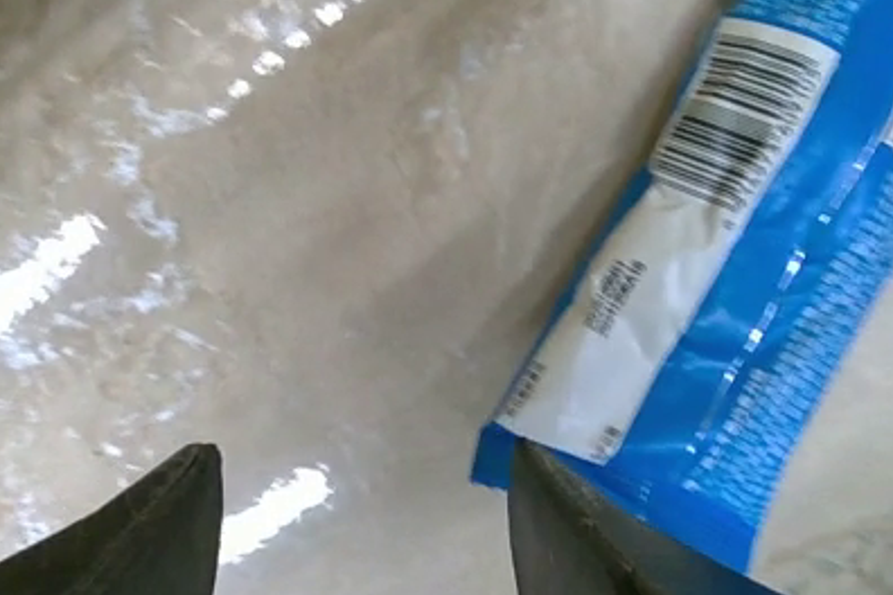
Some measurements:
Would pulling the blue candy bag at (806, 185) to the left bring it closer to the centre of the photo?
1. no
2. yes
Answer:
2
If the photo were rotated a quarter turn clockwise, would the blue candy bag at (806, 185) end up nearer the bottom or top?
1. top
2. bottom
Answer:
2
